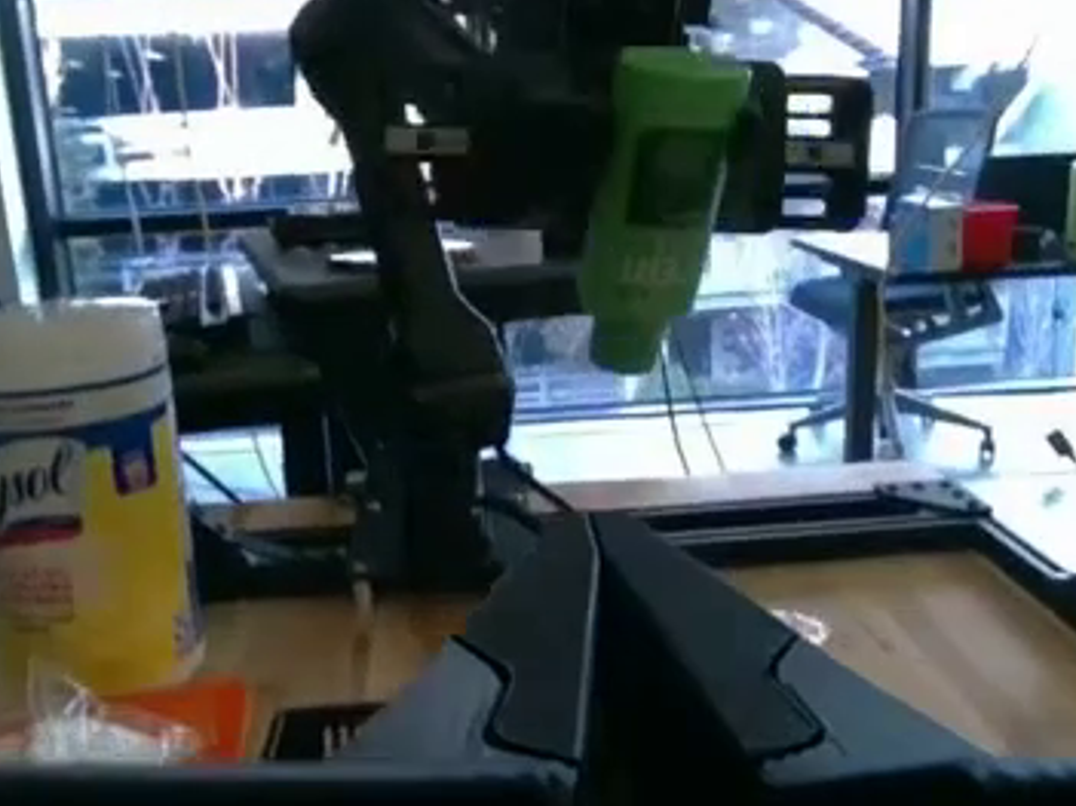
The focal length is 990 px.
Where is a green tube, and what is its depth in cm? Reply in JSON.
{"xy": [679, 87], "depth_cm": 27.4}
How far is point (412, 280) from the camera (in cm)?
64.4
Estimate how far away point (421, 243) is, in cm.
64.8
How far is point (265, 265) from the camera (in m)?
1.193
